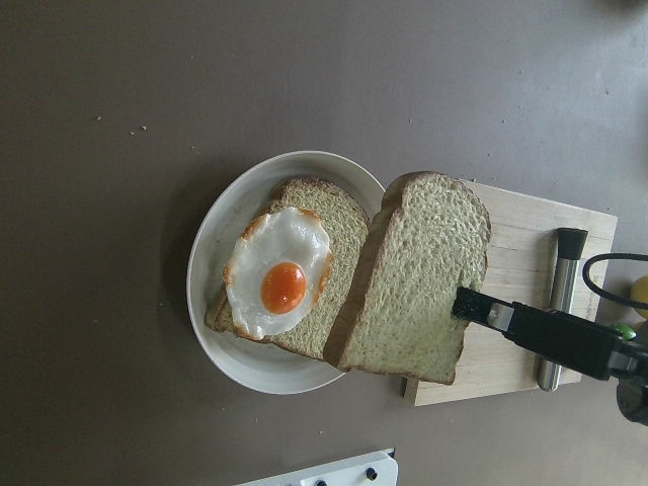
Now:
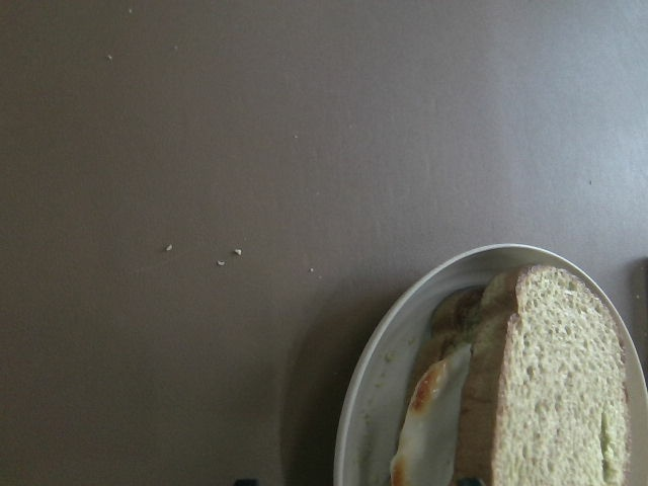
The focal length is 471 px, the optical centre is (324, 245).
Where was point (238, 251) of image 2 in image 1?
[144, 127]
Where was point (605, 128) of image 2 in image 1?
[431, 82]
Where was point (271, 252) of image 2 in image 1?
[166, 131]
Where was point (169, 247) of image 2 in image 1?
[99, 117]
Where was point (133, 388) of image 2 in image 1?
[71, 199]
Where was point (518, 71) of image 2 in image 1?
[369, 30]
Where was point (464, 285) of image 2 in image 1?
[294, 173]
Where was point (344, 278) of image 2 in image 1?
[214, 156]
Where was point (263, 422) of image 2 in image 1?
[151, 233]
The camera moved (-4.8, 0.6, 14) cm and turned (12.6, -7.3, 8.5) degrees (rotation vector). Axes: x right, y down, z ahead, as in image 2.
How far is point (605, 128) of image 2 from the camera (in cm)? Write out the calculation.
In image 1: (431, 82)
Lens distortion: small
With the camera's turn undone = (431, 82) rotated by (-12.6, 7.3, -8.5) degrees = (471, 170)
Shift in x = 471 - 605 = -134 px
Pixels from centre = 471 - 324 = 147 px
Depth = (focal length * move right - pixels from centre * move ahead) / shift = (471 * (-4.8) - 147 * 14) / (-134) = (-2260.8 - 2058) / (-134) = -4318.8 / (-134) = 32.2 cm
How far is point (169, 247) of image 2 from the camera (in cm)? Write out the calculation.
In image 1: (99, 117)
Lens distortion: small
With the camera's turn undone = (99, 117) rotated by (-12.6, 7.3, -8.5) degrees = (166, 254)
Shift in y = 254 - 247 = 7 px, too small to triangulate
Estimated depth ~ 18.9 cm
